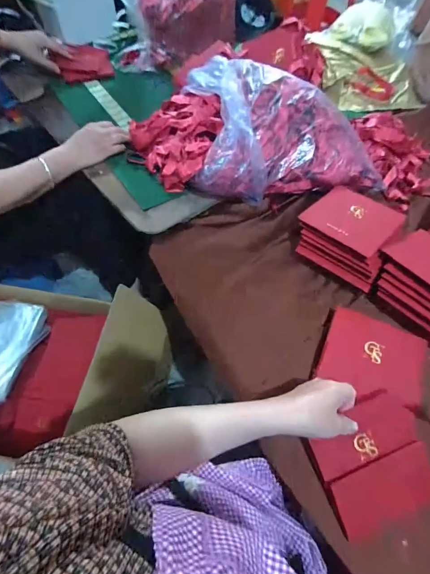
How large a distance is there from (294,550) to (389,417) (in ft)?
0.70

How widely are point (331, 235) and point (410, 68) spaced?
0.95m

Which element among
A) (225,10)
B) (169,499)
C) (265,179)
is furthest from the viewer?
(225,10)

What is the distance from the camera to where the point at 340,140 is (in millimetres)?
616

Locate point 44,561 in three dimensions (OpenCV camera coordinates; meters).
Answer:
(-0.084, 0.135, 0.153)

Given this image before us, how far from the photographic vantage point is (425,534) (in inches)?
15.70

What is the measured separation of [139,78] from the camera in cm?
86.7

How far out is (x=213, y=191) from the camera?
23.32 inches

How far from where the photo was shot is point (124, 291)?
676 millimetres

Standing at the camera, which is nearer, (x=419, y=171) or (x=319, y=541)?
(x=319, y=541)

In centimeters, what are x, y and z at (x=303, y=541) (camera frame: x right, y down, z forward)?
(11.7, 33.7, 41.5)

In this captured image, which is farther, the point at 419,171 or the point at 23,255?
the point at 23,255

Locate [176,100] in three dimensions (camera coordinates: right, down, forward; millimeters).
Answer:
(-81, -395, 641)

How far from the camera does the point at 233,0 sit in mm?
852

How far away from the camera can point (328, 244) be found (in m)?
0.54

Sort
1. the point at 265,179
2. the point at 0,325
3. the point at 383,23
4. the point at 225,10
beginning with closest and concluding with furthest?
1. the point at 265,179
2. the point at 0,325
3. the point at 225,10
4. the point at 383,23

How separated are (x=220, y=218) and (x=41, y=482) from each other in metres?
0.50

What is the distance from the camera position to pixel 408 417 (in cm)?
41.8

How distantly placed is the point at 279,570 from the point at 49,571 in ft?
0.69

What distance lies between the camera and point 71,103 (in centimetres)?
78.7

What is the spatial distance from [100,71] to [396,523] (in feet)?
3.86

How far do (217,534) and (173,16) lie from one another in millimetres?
1062

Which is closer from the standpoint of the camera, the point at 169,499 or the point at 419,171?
the point at 169,499
